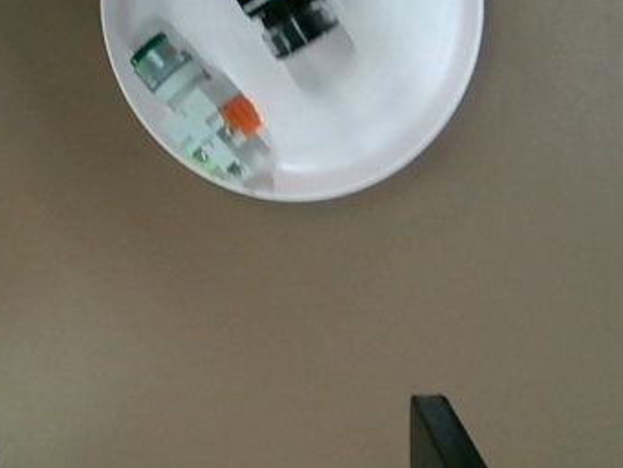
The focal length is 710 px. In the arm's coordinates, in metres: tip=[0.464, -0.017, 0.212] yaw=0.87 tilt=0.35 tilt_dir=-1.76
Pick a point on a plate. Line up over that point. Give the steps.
Plate: at (350, 107)
Going straight down, the gripper lands at: (346, 160)
Error right in the image ~ 0.002 m
Error up in the image ~ 0.026 m
Image right, in the arm's axes = (cos(yaw), sin(yaw)) = (cos(0.87), sin(0.87)) = (0.645, 0.764)
Image up, in the arm's axes = (-sin(yaw), cos(yaw)) = (-0.764, 0.645)
Move = error right * image right + error up * image up = 0.002 * (0.645, 0.764) + 0.026 * (-0.764, 0.645) = (-0.019, 0.018) m
Goal = tip + move = (0.464, -0.017) + (-0.019, 0.018) = (0.445, 0.001) m
Length of the move = sqrt((-0.019)**2 + 0.018**2) = 0.026 m
Lined up already (within 0.02 m)? 0.026 >= 0.02, so no
